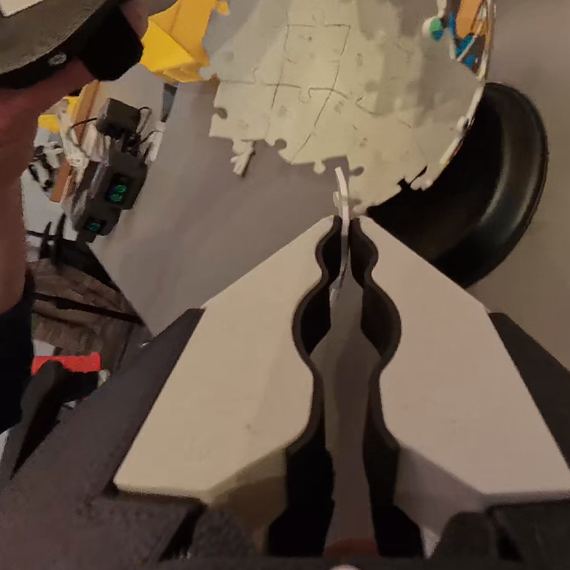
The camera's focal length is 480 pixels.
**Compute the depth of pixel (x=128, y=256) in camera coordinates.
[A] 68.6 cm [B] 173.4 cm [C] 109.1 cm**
A

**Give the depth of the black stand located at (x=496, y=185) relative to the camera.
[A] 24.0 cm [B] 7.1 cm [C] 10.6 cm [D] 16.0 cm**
D

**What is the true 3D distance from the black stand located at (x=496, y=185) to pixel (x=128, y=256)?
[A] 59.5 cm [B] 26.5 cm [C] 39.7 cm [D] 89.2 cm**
A

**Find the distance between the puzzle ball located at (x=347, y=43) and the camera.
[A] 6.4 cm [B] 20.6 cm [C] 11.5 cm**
B

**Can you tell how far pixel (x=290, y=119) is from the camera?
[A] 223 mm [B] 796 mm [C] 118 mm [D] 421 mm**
A

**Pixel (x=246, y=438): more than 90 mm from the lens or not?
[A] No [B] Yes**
A

